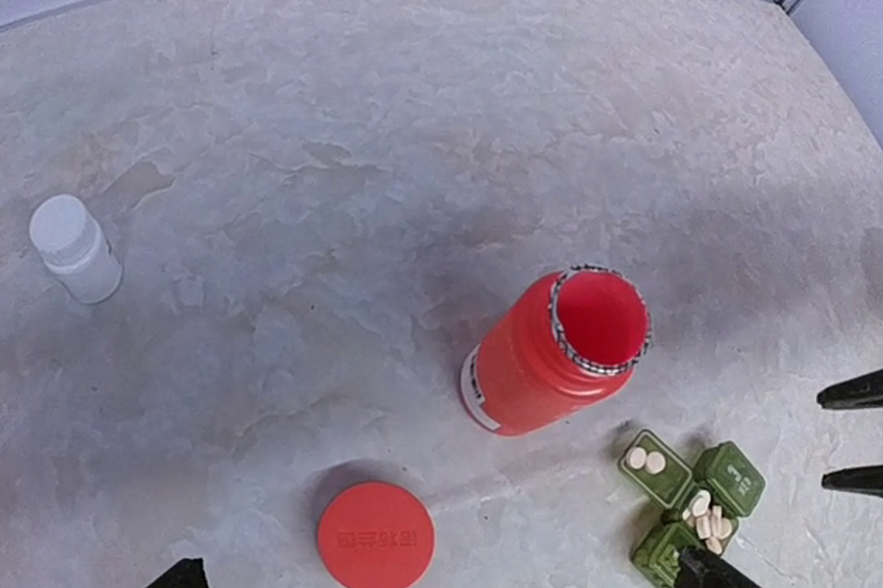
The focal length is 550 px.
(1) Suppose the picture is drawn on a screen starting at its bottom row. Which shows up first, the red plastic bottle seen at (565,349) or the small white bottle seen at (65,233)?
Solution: the red plastic bottle
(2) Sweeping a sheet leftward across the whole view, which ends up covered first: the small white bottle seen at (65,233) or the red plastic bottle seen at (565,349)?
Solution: the red plastic bottle
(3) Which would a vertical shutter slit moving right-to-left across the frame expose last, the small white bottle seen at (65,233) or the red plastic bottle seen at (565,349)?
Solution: the small white bottle
